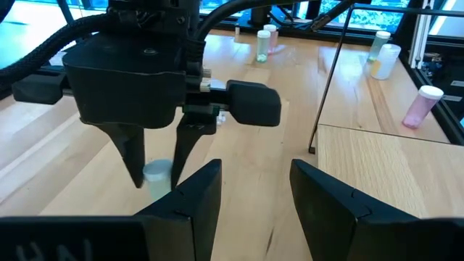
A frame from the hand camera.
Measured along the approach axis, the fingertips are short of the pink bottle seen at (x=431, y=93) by 22.4 centimeters.
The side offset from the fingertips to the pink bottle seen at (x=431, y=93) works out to 26.1 centimeters right.
